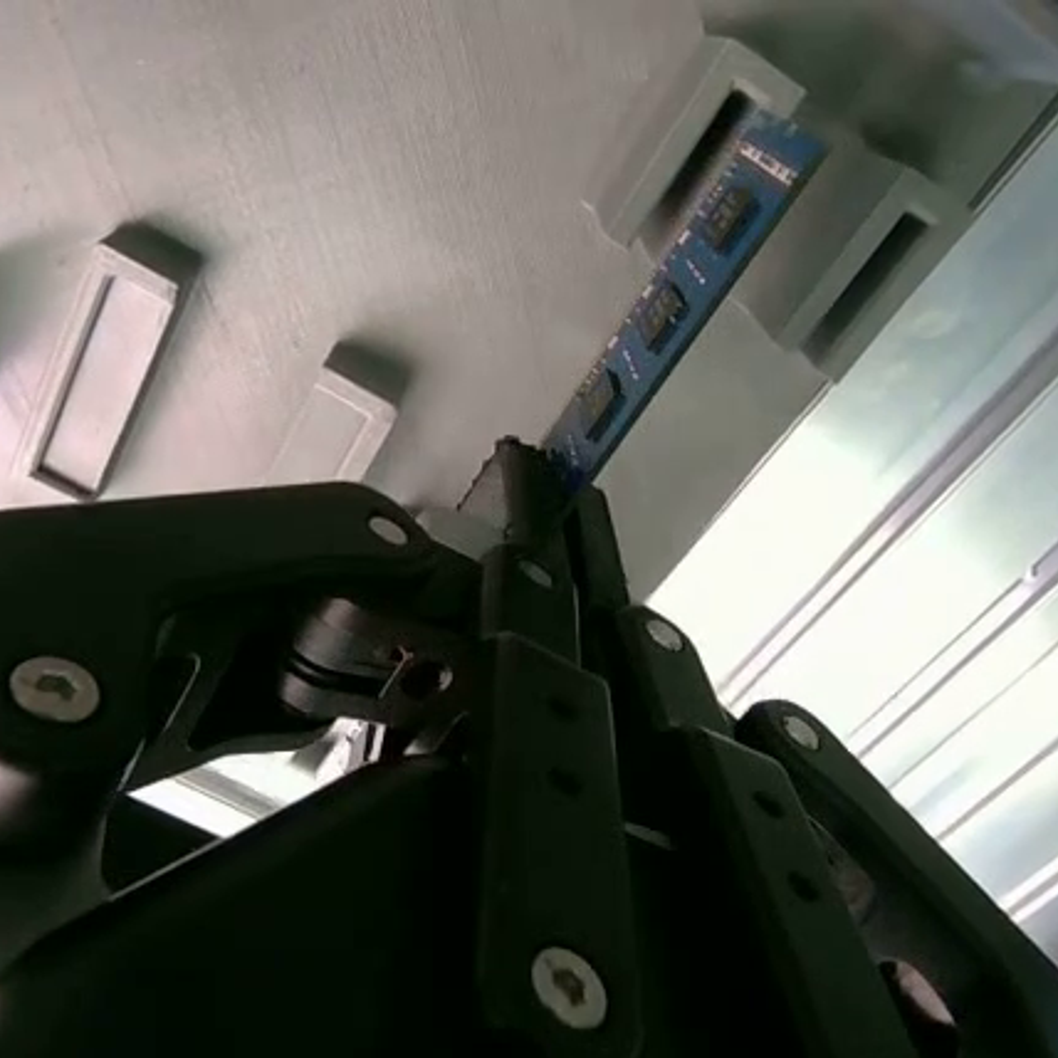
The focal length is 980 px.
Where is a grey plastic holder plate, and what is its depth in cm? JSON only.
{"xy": [139, 273], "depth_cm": 18.2}
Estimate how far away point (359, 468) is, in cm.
20.0
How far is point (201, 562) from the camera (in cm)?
9.5
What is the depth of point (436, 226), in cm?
18.7
